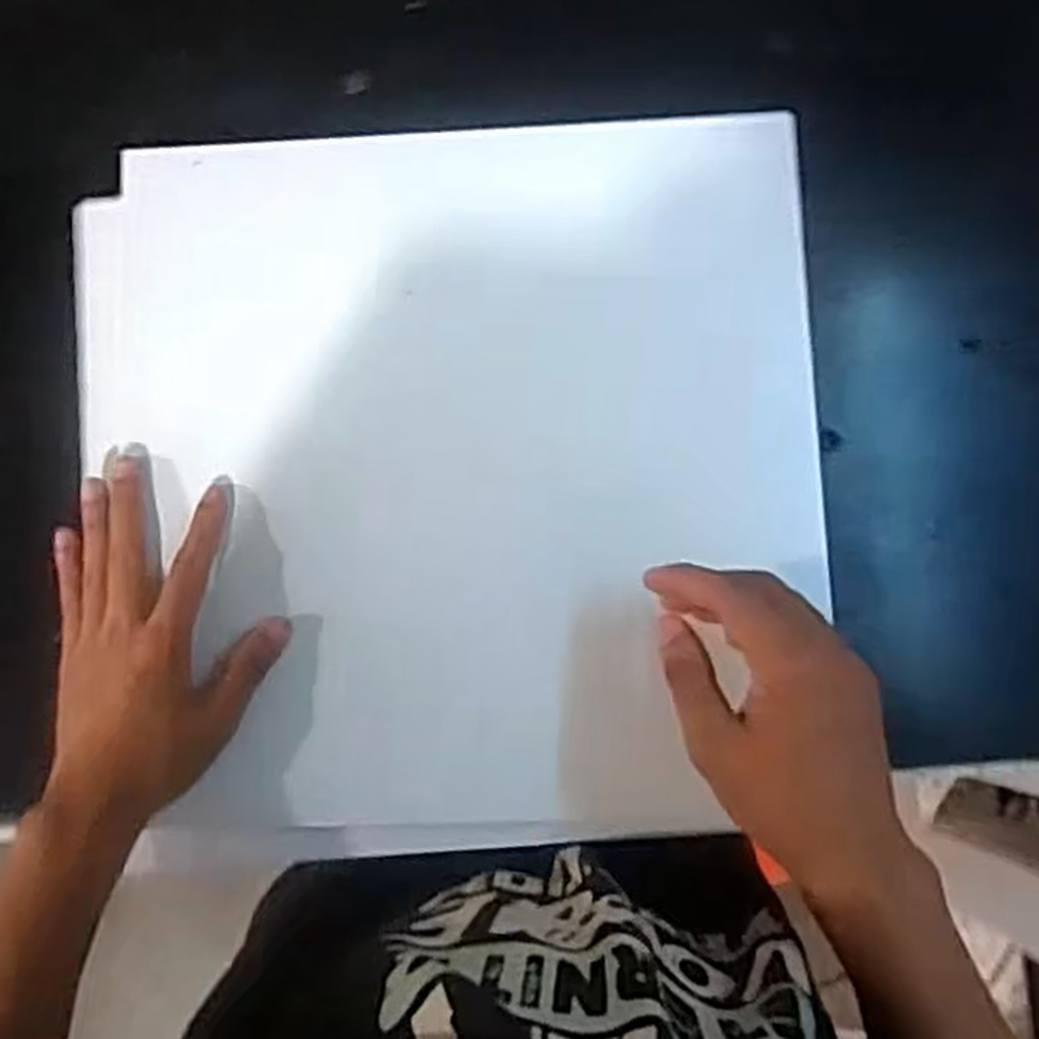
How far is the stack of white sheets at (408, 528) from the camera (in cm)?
54.9
